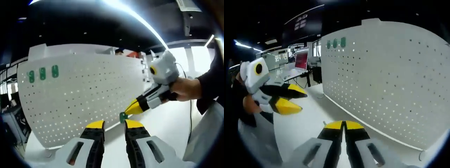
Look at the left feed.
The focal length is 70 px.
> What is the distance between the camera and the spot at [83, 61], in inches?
10.3 inches
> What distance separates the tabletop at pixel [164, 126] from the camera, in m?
0.261 meters
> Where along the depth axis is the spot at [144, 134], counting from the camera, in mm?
61 millimeters
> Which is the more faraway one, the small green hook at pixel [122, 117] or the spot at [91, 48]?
the spot at [91, 48]
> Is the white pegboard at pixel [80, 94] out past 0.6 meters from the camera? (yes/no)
no
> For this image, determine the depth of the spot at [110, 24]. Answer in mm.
1859 millimeters
